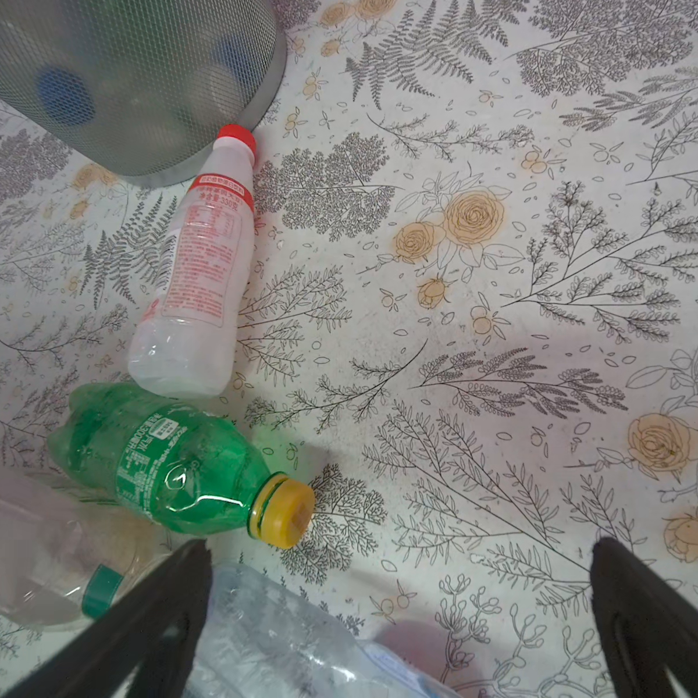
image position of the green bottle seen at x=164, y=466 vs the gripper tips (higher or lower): Higher.
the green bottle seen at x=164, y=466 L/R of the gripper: Left.
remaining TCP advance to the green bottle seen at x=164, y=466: 0.089 meters.
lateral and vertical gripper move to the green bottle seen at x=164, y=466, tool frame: 0.117 meters left / 0.054 meters down.
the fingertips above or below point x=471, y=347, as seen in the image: Below.
